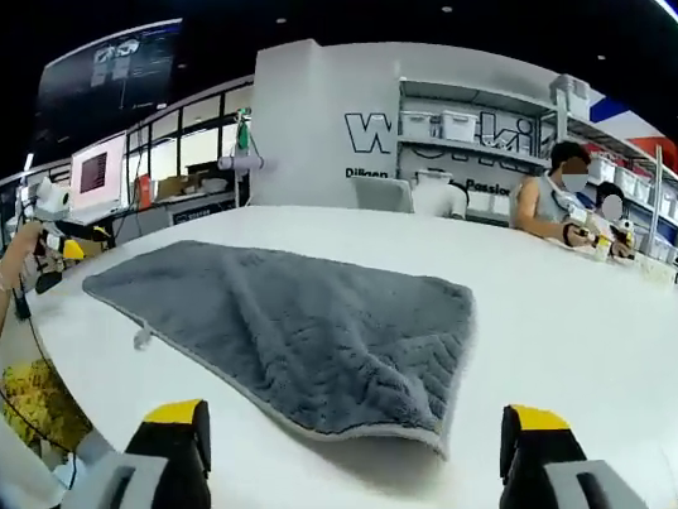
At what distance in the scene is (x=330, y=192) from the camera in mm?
2902

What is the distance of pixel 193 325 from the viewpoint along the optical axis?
10.75 inches

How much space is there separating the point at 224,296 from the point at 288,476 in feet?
0.870

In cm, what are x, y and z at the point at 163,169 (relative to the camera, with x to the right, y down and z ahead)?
(-321.0, -161.5, 392.3)

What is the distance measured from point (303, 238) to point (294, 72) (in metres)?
2.721

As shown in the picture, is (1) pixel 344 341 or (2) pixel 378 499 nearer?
(2) pixel 378 499

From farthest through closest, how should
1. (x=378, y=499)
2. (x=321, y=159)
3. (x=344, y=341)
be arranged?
(x=321, y=159), (x=344, y=341), (x=378, y=499)

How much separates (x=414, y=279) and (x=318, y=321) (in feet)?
0.607

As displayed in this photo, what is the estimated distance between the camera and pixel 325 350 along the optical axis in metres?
0.228

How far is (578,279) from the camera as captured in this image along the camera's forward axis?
441mm

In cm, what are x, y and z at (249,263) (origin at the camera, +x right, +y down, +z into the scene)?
(-16.0, 1.4, 45.6)

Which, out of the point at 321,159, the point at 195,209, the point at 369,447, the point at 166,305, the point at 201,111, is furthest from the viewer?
the point at 201,111

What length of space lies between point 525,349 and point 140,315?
1.618 feet

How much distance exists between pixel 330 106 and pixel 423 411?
304.6 centimetres

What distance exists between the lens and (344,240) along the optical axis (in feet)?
2.152

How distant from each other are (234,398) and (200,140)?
4500 mm

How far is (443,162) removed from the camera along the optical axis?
2.506 metres

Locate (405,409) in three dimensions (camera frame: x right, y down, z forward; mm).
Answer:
(38, 90, 132)

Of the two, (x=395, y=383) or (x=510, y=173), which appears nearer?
(x=395, y=383)

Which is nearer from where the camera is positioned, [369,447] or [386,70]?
[369,447]

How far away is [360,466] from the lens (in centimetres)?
12.9

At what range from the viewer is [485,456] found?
0.402 ft

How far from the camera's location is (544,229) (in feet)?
2.942
